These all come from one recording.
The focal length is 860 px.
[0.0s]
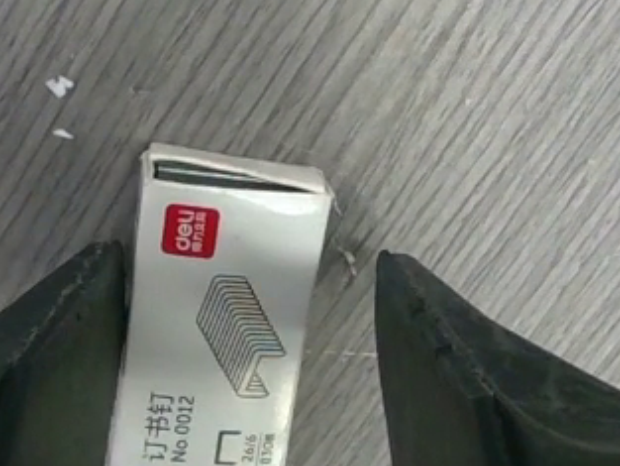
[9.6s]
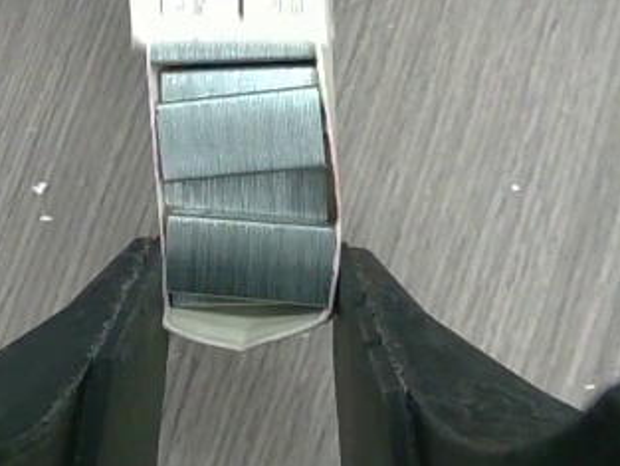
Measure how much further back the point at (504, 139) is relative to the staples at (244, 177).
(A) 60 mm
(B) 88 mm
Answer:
B
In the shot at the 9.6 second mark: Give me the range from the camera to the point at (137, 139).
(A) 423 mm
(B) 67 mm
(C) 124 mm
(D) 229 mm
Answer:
D
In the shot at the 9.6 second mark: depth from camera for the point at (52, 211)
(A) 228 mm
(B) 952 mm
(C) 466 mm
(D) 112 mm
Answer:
A
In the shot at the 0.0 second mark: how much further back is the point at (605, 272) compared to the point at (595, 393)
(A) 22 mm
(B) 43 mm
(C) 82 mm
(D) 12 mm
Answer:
C
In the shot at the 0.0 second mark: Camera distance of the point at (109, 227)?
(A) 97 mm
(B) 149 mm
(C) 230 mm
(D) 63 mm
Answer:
B
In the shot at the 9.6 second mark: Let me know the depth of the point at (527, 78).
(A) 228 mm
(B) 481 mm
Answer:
A
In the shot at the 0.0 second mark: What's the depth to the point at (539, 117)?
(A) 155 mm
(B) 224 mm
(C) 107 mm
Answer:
A
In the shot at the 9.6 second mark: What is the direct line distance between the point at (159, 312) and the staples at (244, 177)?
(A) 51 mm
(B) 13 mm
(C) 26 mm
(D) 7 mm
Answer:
C
